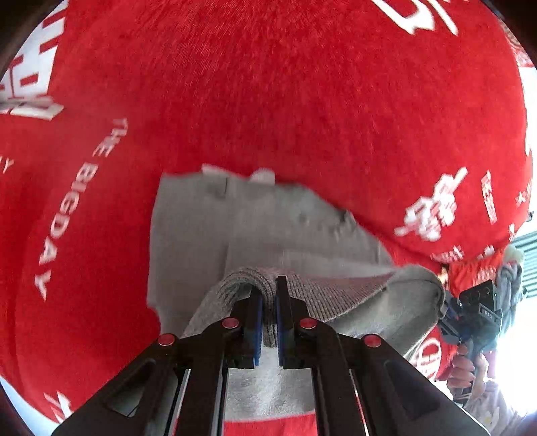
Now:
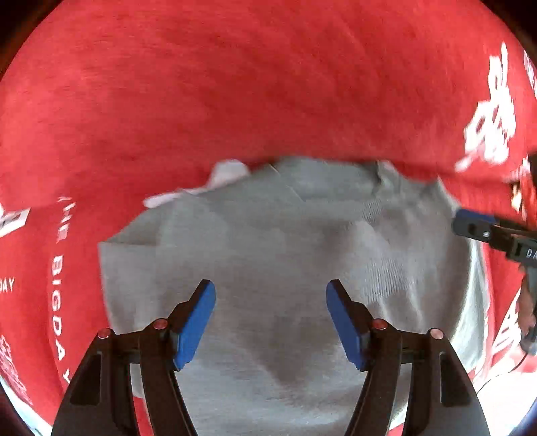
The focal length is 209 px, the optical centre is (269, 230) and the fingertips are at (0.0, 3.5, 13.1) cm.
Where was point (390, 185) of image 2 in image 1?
[350, 226]
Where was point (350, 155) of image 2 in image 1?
[334, 200]
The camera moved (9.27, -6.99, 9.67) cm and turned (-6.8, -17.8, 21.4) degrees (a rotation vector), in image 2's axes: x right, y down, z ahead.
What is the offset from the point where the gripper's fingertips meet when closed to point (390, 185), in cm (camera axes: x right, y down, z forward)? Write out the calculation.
Match in image 1: (350, 226)
Lens distortion: too large to triangulate
Estimated depth ≈ 20.0 cm
Right of the camera ≈ 13.3 cm
Down from the camera ≈ -4.9 cm
From the fingertips = (right, down, depth) - fingertips = (13.3, -4.9, 20.0) - (0.0, 3.5, 13.1) = (13.3, -8.4, 6.9) cm
Between the fingers? no
